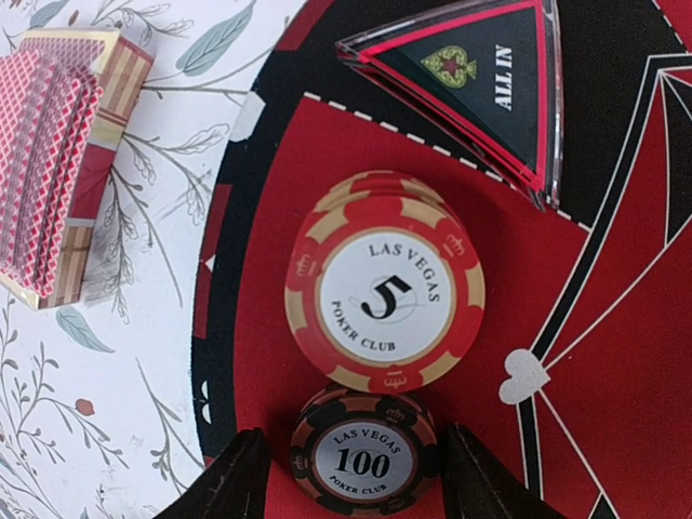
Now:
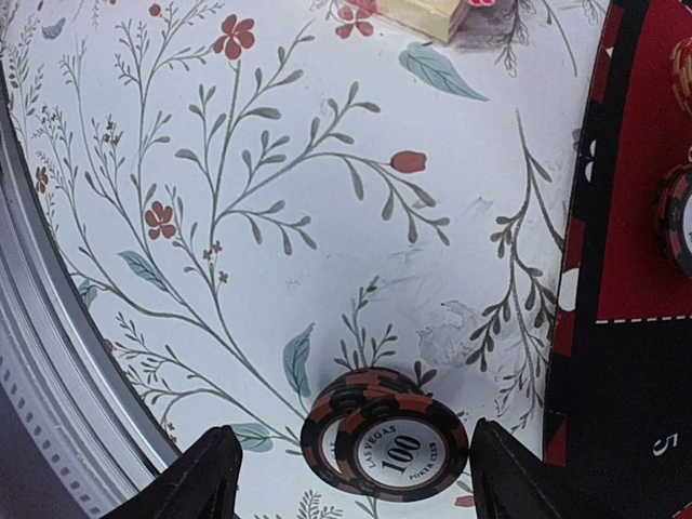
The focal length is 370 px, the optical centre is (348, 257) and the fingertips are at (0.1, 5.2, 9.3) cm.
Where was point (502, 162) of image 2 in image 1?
[138, 407]
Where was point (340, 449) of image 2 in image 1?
out of view
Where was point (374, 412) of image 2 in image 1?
out of view
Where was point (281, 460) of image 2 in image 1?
out of view
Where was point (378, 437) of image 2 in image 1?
out of view
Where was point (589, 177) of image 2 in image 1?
[209, 419]
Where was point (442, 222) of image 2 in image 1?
[118, 452]
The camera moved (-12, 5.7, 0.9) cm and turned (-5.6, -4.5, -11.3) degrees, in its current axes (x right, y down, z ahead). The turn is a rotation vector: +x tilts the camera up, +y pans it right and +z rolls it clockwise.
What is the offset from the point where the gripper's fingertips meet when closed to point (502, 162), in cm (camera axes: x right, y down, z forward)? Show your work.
In image 1: (138, 407)
Lens distortion: too large to triangulate
Depth by eye ≈ 10.7 cm
Right of the camera ≈ 4.9 cm
Down from the camera ≈ -3.0 cm
Offset = (right, down, depth) - fingertips = (4.9, -3.0, 10.7) - (0.1, 5.2, 9.3) = (4.8, -8.2, 1.4) cm
Between the fingers? no
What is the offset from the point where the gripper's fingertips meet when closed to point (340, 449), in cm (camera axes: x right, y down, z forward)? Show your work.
In image 1: out of view, so can't triangulate
Depth by eye ≈ 9.8 cm
Right of the camera ≈ -0.2 cm
Down from the camera ≈ 5.6 cm
Offset = (right, down, depth) - fingertips = (-0.2, 5.6, 9.8) - (0.1, 5.2, 9.3) = (-0.3, 0.4, 0.5) cm
Between the fingers? yes
